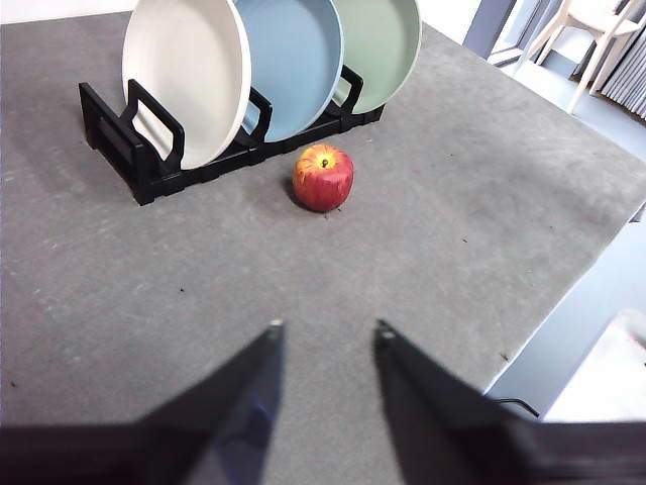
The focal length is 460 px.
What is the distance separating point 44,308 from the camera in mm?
390

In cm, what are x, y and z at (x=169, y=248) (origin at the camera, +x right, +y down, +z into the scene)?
(-16.2, 0.5, 46.2)

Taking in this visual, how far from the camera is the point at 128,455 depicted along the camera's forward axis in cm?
5.3

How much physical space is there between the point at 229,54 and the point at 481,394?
1.498ft

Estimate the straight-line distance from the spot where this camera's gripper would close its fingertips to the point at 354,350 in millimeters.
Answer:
313

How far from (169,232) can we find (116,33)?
0.41 meters

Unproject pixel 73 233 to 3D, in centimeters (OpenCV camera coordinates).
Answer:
(-24.9, -0.9, 44.7)

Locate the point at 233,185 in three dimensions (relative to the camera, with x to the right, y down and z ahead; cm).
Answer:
(-11.6, -6.9, 54.7)

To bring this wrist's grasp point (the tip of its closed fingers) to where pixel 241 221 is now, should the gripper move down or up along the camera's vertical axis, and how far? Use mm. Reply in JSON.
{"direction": "up", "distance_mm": 51}

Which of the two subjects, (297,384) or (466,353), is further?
(466,353)

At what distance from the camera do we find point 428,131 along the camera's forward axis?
2.431ft

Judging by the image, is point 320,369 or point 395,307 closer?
point 320,369

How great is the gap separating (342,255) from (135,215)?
223mm

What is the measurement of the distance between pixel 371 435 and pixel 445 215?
0.32 meters

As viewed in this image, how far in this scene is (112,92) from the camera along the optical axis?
60.4 centimetres

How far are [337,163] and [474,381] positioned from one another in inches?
10.65

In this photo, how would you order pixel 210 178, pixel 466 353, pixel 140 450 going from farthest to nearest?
pixel 210 178 → pixel 466 353 → pixel 140 450

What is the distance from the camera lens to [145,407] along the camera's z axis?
0.36 m

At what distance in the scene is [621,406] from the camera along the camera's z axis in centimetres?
45.9

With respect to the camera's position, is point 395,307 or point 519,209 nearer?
point 395,307

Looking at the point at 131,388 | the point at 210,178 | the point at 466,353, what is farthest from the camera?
the point at 210,178

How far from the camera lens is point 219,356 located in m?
0.40

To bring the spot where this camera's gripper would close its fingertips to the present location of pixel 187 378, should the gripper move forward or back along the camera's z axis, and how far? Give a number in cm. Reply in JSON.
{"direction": "forward", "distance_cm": 24.8}

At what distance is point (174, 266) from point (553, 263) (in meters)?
0.47

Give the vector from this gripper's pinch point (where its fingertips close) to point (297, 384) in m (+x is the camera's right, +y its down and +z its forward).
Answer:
(-0.029, 0.096, 0.267)

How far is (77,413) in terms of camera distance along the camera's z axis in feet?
1.13

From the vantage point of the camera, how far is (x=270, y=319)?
0.43m
